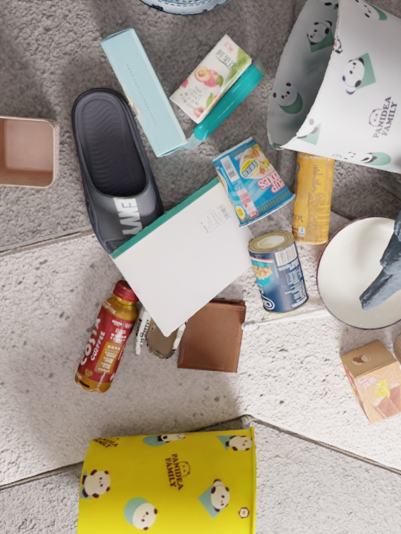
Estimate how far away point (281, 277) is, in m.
1.020
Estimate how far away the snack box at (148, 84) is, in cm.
96.1
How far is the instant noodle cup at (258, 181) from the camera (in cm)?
101.5
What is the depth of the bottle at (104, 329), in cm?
105.5
